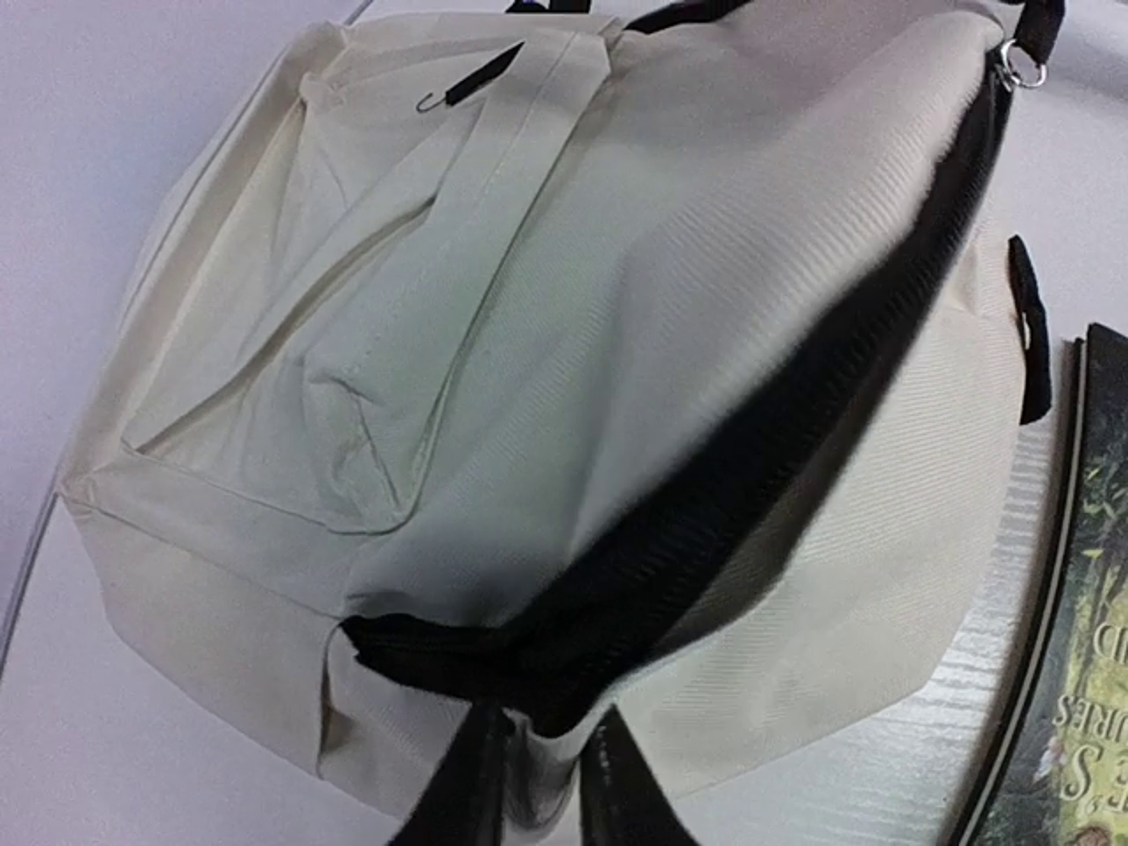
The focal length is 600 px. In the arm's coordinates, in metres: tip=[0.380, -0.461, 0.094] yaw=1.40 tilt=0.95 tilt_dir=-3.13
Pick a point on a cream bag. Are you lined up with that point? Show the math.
Cream bag: pixel (531, 318)
Going straight down, the gripper lands at: (551, 715)
Offset right in the image: about -0.015 m
Offset up in the image: about 0.112 m
Image right, in the arm's axes = (cos(yaw), sin(yaw)) = (cos(1.40), sin(1.40)) = (0.170, 0.985)
Image up, in the arm's axes = (-sin(yaw), cos(yaw)) = (-0.985, 0.170)
Move = offset right * image right + offset up * image up = -0.015 * (0.170, 0.985) + 0.112 * (-0.985, 0.170) = (-0.113, 0.004) m
New position = tip + move = (0.380, -0.461) + (-0.113, 0.004) = (0.267, -0.457) m
Distance to move = sqrt((-0.113)^2 + 0.004^2) = 0.113 m
Lined up (within 0.02 m)? 0.113 >= 0.02, so no
